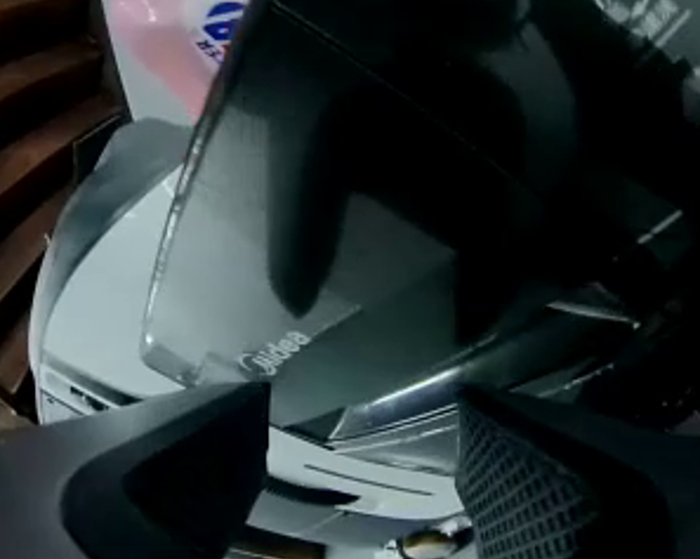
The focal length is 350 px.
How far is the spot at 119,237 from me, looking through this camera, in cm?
38.3 centimeters
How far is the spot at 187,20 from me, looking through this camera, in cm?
12.5 centimeters
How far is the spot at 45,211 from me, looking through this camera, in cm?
117.1 centimeters
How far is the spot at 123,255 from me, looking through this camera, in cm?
38.7 centimeters
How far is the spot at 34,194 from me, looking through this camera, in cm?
108.5 centimeters
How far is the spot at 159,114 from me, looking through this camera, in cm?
142.9 centimeters
